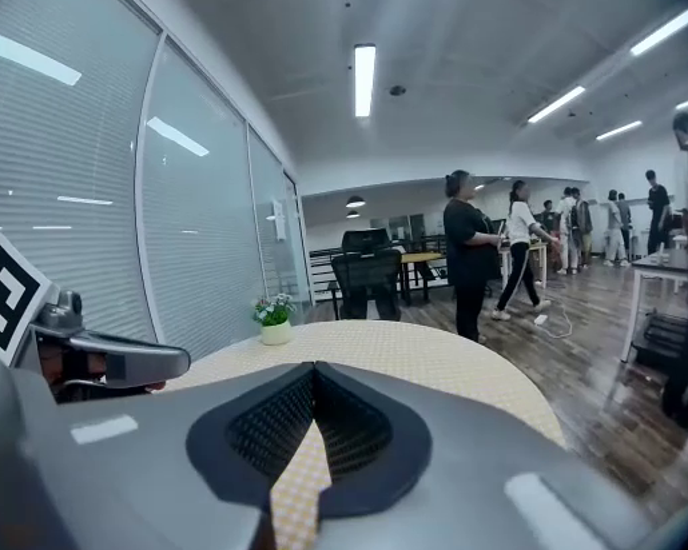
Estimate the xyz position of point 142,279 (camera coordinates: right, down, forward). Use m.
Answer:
(-0.724, 0.028, 0.524)

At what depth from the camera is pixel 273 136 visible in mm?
2178

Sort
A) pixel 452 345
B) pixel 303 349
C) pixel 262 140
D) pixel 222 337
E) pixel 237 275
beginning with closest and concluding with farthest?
1. pixel 452 345
2. pixel 303 349
3. pixel 222 337
4. pixel 237 275
5. pixel 262 140

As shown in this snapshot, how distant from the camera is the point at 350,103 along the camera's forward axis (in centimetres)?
275.5

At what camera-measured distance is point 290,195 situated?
3068 mm

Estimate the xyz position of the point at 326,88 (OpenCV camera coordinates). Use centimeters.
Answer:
(-19.0, -284.6, 237.7)

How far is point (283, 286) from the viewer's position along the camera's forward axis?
2.167m

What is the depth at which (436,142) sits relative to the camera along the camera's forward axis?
333.9 cm

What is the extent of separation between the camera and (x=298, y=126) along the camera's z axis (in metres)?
3.085

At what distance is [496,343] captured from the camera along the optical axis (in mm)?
1728

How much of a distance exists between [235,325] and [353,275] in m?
0.874

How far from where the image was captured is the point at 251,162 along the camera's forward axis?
155.0 cm

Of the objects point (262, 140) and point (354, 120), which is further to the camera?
point (354, 120)

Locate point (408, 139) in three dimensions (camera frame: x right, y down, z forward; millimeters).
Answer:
(1283, -2559, 3347)

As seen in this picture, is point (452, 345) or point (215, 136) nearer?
point (452, 345)

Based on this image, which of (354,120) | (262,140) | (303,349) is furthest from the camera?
(354,120)

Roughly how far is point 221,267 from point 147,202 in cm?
56.5

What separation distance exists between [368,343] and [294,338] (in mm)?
293

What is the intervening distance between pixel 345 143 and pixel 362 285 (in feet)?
10.334

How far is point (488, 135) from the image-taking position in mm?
3245

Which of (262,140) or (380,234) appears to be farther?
(262,140)

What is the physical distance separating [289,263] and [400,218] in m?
3.575

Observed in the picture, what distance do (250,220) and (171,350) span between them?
156.3 cm
